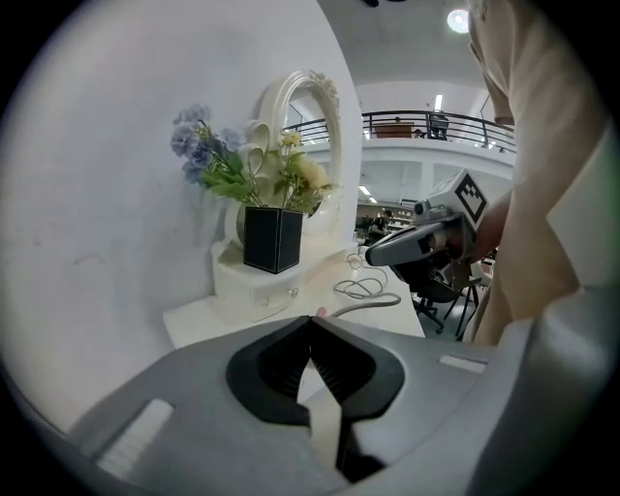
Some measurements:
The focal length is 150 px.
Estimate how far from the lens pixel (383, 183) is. roughly 3.534 meters
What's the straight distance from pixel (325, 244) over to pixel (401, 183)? roughly 3.811 meters
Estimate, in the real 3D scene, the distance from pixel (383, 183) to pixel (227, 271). roughly 4.289 meters
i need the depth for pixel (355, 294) roughly 0.415 meters
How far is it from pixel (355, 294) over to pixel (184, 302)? roughly 0.447 meters
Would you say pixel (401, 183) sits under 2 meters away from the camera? no
